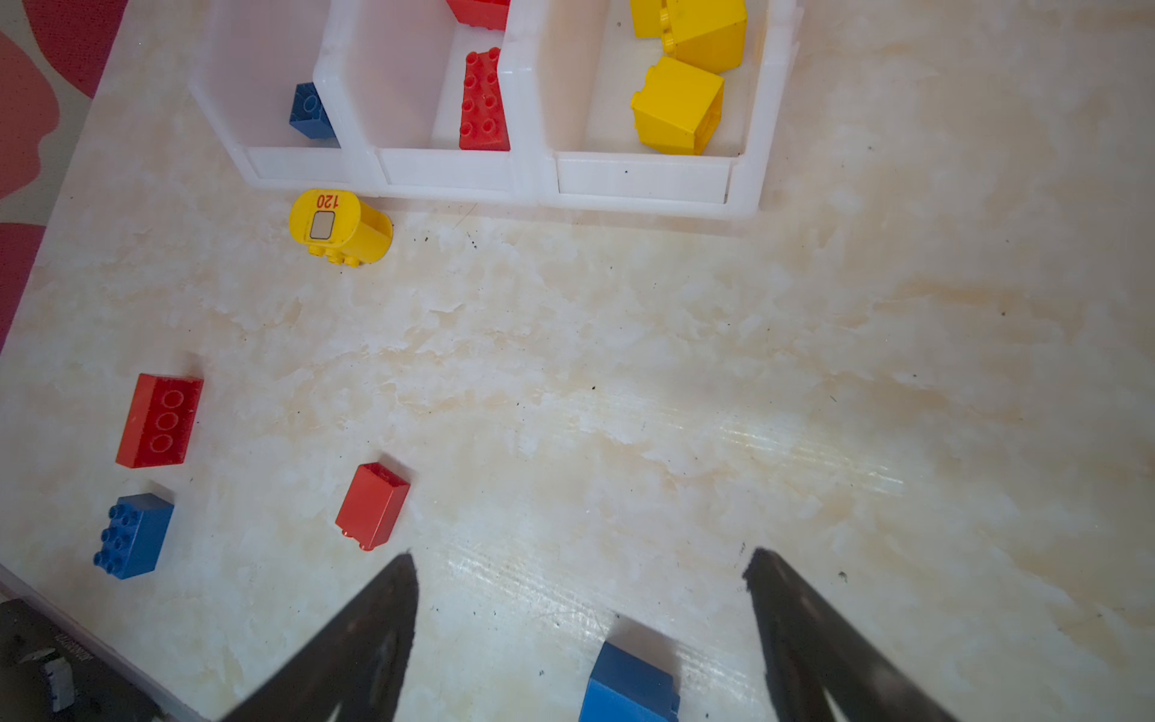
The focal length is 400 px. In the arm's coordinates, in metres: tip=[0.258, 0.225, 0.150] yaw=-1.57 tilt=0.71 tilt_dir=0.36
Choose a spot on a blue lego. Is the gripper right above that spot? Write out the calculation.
Blue lego: at (134, 535)
Spot straight below the gripper: (649, 489)
Error right in the image ≈ -0.379 m
Error up in the image ≈ -0.042 m
Image right, in the arm's axes = (cos(yaw), sin(yaw)) = (cos(-1.57), sin(-1.57)) = (0.001, -1.000)
Image up, in the arm's axes = (-sin(yaw), cos(yaw)) = (1.000, 0.001)
Move = error right * image right + error up * image up = -0.379 * (0.001, -1.000) + (-0.042) * (1.000, 0.001) = (-0.042, 0.379) m
Target = tip + move = (0.258, 0.225) + (-0.042, 0.379) = (0.216, 0.604) m
Length of the move = sqrt((-0.042)^2 + 0.379^2) = 0.381 m
Lined up (within 0.02 m)? 0.381 >= 0.02, so no
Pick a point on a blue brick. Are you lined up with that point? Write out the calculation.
Blue brick: at (307, 118)
Spot straight below the gripper: (649, 489)
Error right in the image ≈ -0.253 m
Error up in the image ≈ 0.252 m
Image right, in the arm's axes = (cos(yaw), sin(yaw)) = (cos(-1.57), sin(-1.57)) = (0.001, -1.000)
Image up, in the arm's axes = (-sin(yaw), cos(yaw)) = (1.000, 0.001)
Move = error right * image right + error up * image up = -0.253 * (0.001, -1.000) + 0.252 * (1.000, 0.001) = (0.252, 0.253) m
Target = tip + move = (0.258, 0.225) + (0.252, 0.253) = (0.510, 0.478) m
Length of the move = sqrt(0.252^2 + 0.253^2) = 0.357 m
Lined up (within 0.02 m)? 0.357 >= 0.02, so no
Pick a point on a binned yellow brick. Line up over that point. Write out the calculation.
Binned yellow brick: at (675, 106)
Spot straight below the gripper: (649, 489)
Error right in the image ≈ 0.025 m
Error up in the image ≈ 0.189 m
Image right, in the arm's axes = (cos(yaw), sin(yaw)) = (cos(-1.57), sin(-1.57)) = (0.001, -1.000)
Image up, in the arm's axes = (-sin(yaw), cos(yaw)) = (1.000, 0.001)
Move = error right * image right + error up * image up = 0.025 * (0.001, -1.000) + 0.189 * (1.000, 0.001) = (0.189, -0.025) m
Target = tip + move = (0.258, 0.225) + (0.189, -0.025) = (0.447, 0.200) m
Length of the move = sqrt(0.189^2 + (-0.025)^2) = 0.191 m
Already lined up (within 0.02 m)? 0.191 >= 0.02, so no
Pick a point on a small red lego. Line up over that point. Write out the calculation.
Small red lego: at (375, 497)
Spot straight below the gripper: (649, 489)
Error right in the image ≈ -0.171 m
Error up in the image ≈ -0.009 m
Image right, in the arm's axes = (cos(yaw), sin(yaw)) = (cos(-1.57), sin(-1.57)) = (0.001, -1.000)
Image up, in the arm's axes = (-sin(yaw), cos(yaw)) = (1.000, 0.001)
Move = error right * image right + error up * image up = -0.171 * (0.001, -1.000) + (-0.009) * (1.000, 0.001) = (-0.009, 0.171) m
Target = tip + move = (0.258, 0.225) + (-0.009, 0.171) = (0.249, 0.396) m
Length of the move = sqrt((-0.009)^2 + 0.171^2) = 0.171 m
Already lined up (within 0.02 m)? 0.171 >= 0.02, so no
